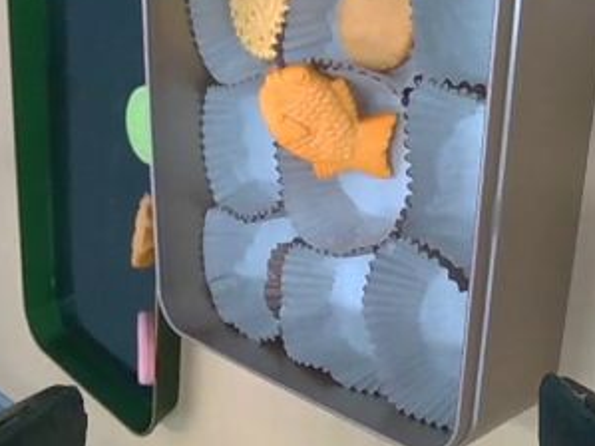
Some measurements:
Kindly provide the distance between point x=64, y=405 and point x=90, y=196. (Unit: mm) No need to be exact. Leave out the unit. 416
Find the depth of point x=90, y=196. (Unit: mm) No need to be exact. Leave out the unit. 539
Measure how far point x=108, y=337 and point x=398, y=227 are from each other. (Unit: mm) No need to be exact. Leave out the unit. 320
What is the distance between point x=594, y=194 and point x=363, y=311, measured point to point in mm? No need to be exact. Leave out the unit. 100
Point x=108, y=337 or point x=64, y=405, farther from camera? point x=108, y=337
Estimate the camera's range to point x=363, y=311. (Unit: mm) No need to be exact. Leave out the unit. 314
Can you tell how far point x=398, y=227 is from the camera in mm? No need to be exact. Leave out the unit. 299
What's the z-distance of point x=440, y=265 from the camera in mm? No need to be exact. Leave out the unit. 282
